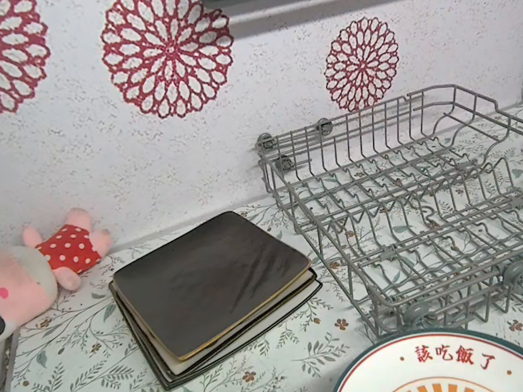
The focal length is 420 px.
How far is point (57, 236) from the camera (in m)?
0.659
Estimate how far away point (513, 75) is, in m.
1.012
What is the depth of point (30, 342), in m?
0.576
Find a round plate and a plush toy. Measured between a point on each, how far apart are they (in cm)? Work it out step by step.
Round plate: at (416, 390), depth ≈ 34.2 cm
Plush toy: at (11, 292), depth ≈ 57.6 cm
Difference in the image plane ≈ 47.0 cm
Depth difference = 57.6 − 34.2 = 23.4 cm
Total distance = √(difference in the image plane² + depth difference²) = √(47.0² + 23.4²) = 52.5 cm
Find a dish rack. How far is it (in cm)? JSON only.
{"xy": [408, 189], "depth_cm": 74.8}
